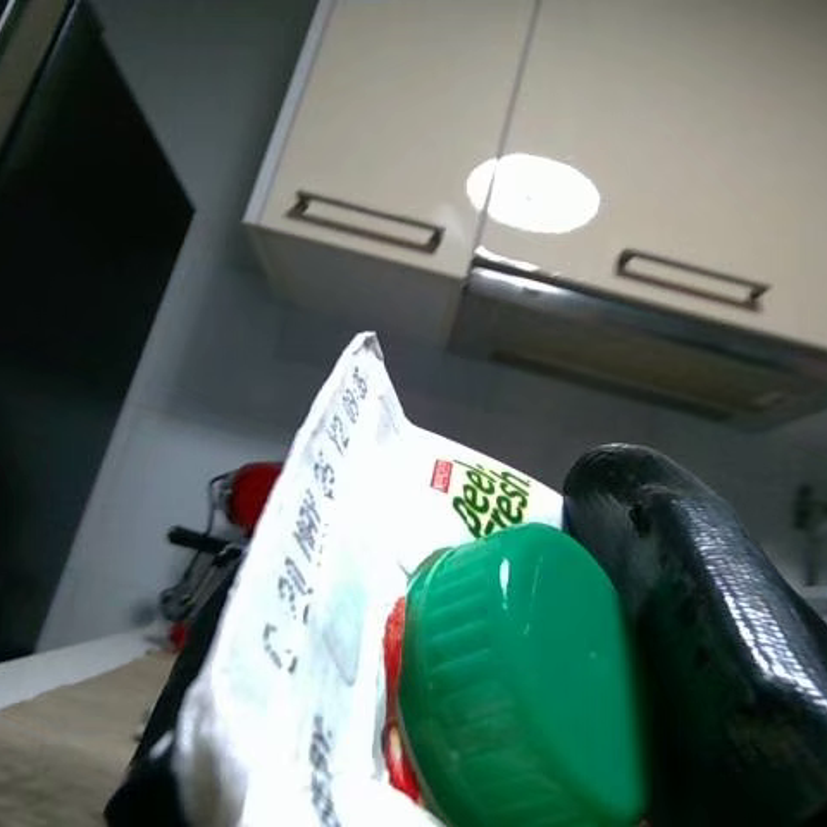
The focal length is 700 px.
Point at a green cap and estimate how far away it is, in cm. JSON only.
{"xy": [514, 684], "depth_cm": 6.1}
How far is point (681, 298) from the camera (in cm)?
86.2
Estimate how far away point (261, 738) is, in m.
0.062
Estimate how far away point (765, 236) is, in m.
0.903
